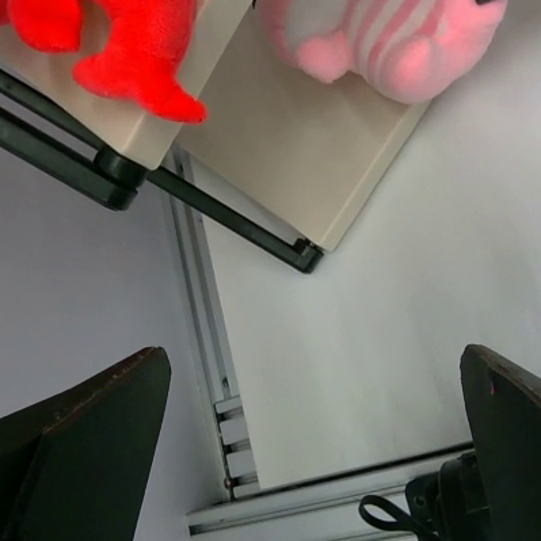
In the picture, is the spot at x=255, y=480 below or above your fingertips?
Below
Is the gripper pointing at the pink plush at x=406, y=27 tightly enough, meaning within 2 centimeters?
No
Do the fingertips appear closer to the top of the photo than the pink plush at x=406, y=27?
No
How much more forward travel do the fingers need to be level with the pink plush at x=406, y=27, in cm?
26.3 centimeters
